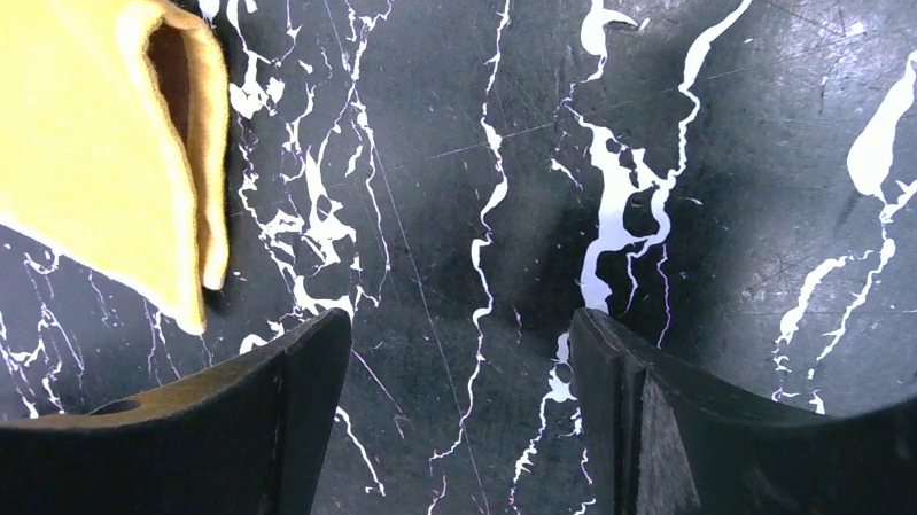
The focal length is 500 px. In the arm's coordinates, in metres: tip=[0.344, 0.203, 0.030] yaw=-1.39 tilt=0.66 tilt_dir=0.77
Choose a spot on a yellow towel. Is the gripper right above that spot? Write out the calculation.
Yellow towel: pixel (113, 71)
Where the gripper would land: (480, 297)
Gap right in the image: about -0.129 m
Gap up in the image: about 0.070 m
Image right, in the arm's axes = (cos(yaw), sin(yaw)) = (cos(-1.39), sin(-1.39)) = (0.180, -0.984)
Image up, in the arm's axes = (-sin(yaw), cos(yaw)) = (0.984, 0.180)
Move = gap right * image right + gap up * image up = -0.129 * (0.180, -0.984) + 0.070 * (0.984, 0.180) = (0.046, 0.140) m
Target = tip + move = (0.344, 0.203) + (0.046, 0.140) = (0.390, 0.343) m
Distance to move = sqrt(0.046^2 + 0.140^2) = 0.147 m
Lined up (within 0.02 m)? 0.147 >= 0.02, so no
